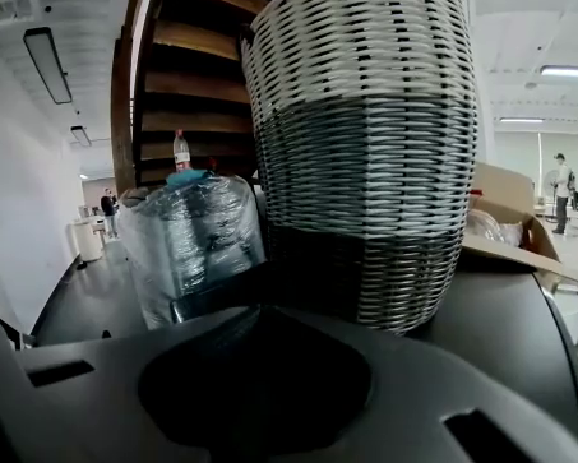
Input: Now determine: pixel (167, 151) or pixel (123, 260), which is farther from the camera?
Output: Pixel (123, 260)
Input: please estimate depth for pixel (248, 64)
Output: Approximately 220 millimeters
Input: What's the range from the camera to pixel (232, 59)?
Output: Approximately 820 millimeters
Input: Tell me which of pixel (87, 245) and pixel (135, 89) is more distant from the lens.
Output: Pixel (87, 245)
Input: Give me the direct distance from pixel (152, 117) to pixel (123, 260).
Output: Approximately 2862 millimeters
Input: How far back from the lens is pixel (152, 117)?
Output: Approximately 919 millimeters
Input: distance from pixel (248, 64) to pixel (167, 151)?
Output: Approximately 1387 millimeters
